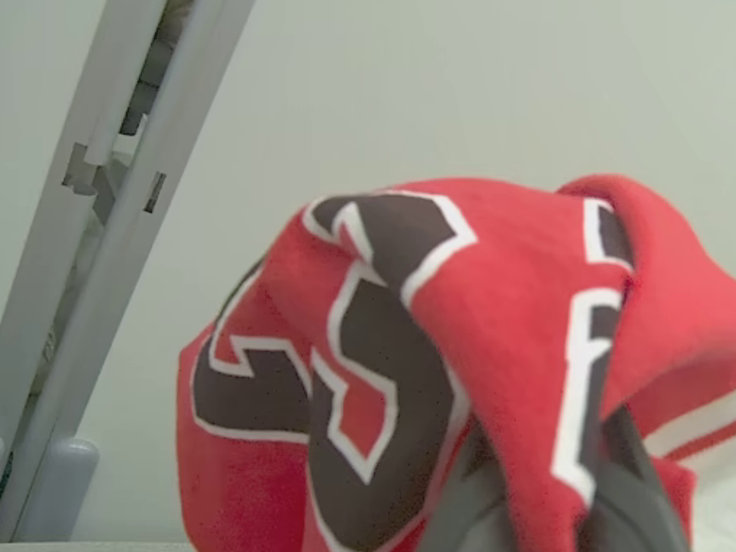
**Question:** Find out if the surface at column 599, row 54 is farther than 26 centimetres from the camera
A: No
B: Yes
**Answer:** B

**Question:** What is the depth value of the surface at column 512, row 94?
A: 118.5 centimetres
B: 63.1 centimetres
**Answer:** B

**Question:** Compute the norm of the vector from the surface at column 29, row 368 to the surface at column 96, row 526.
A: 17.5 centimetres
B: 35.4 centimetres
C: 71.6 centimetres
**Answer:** A

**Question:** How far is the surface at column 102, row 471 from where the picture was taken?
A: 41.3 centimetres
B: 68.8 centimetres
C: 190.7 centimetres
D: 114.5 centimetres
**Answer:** B

